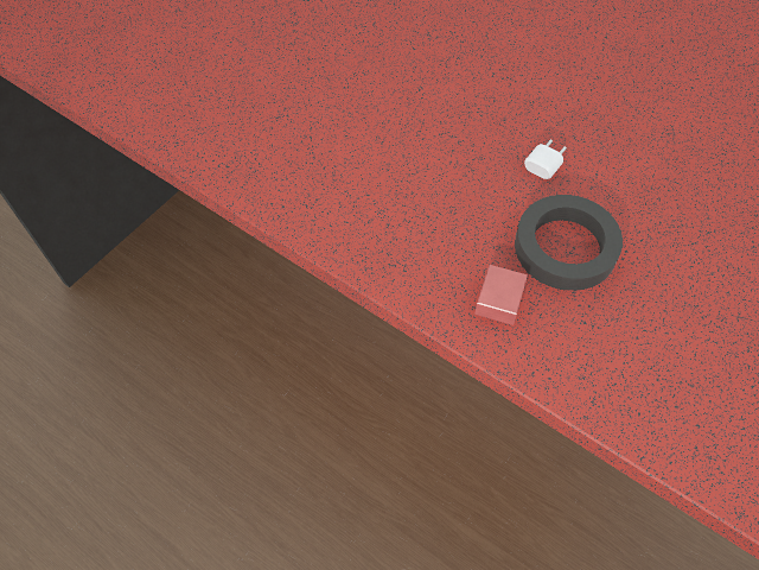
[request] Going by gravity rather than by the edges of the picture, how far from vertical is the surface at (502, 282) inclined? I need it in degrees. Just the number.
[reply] 90
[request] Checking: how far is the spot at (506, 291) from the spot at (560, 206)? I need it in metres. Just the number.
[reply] 0.132
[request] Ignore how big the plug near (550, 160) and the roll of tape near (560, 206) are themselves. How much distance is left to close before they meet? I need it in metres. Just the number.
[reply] 0.038
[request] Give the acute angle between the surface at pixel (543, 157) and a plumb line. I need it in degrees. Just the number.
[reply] 88
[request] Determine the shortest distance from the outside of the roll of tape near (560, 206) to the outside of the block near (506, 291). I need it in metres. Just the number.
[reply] 0.016
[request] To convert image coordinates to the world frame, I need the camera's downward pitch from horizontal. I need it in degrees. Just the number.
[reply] 58
